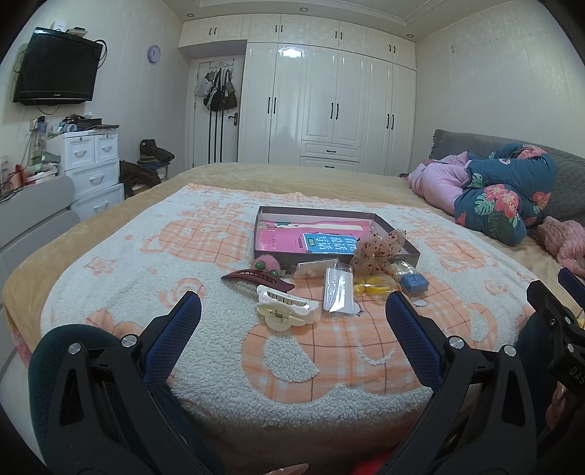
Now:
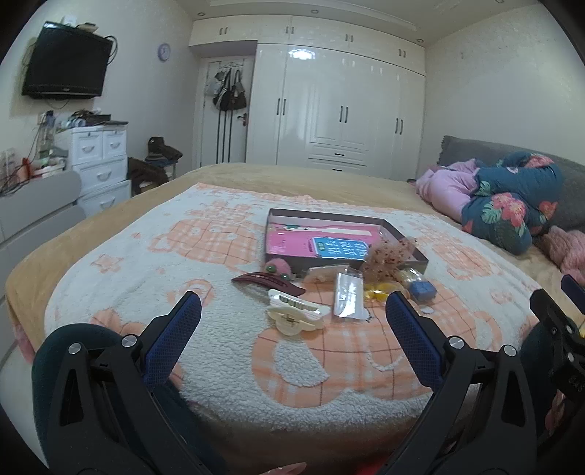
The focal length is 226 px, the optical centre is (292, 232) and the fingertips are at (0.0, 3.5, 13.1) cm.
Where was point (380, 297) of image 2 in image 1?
[371, 290]
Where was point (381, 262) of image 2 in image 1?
[371, 256]
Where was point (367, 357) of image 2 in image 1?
[358, 351]
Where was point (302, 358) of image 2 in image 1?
[292, 354]
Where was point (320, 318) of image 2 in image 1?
[309, 312]
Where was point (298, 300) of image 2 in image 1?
[287, 296]
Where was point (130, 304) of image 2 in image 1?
[122, 304]
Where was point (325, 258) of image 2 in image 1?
[316, 254]
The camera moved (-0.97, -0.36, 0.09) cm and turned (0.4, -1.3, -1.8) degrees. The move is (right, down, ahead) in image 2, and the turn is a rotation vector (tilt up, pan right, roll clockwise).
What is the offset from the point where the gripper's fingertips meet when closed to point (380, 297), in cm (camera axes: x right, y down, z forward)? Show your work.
Same point in image 1: (371, 290)
Lens distortion: small
With the camera's turn undone = (371, 290) rotated by (-0.4, 1.3, 1.8) degrees = (375, 295)
Disparity in x = 375 − 380 = -5 px, too small to triangulate
Depth ≈ 29.4 cm
Right of the camera ≈ 12.6 cm
Down from the camera ≈ 9.2 cm
From the fingertips = (right, down, depth) − fingertips = (12.6, 9.2, 29.4) − (0.0, 3.5, 13.1) = (12.6, 5.7, 16.3) cm
Would closing now pinch that exact spot? no
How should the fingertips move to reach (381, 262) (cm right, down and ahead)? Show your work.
Same point in image 1: (371, 256)
Lens distortion: small
With the camera's turn undone = (371, 256) rotated by (-0.4, 1.3, 1.8) degrees = (376, 260)
Disparity in x = 376 − 381 = -5 px, too small to triangulate
Depth ≈ 32.6 cm
Right of the camera ≈ 13.7 cm
Down from the camera ≈ 4.6 cm
From the fingertips = (right, down, depth) − fingertips = (13.7, 4.6, 32.6) − (0.0, 3.5, 13.1) = (13.7, 1.1, 19.5) cm
Would closing now pinch that exact spot? no
